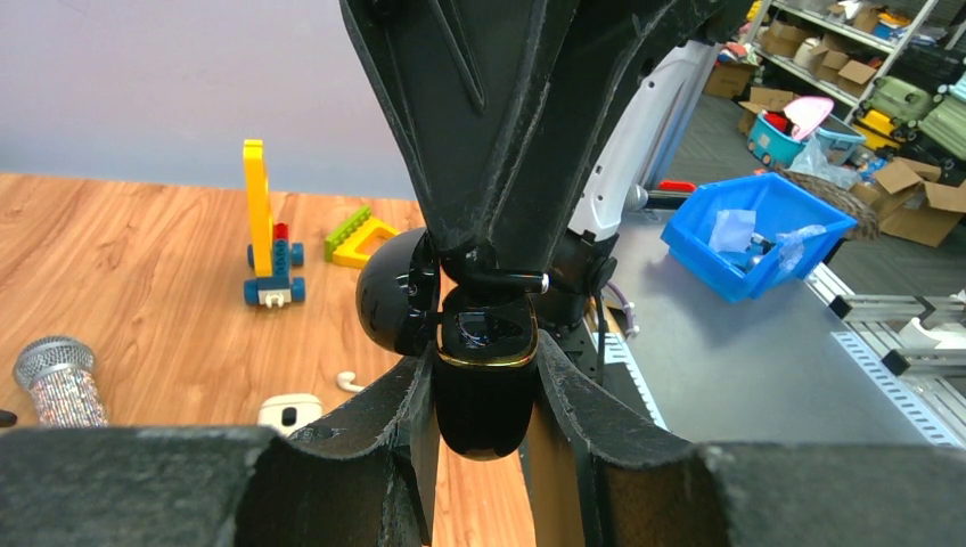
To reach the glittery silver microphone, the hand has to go left.
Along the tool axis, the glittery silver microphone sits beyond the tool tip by 11.5 cm.
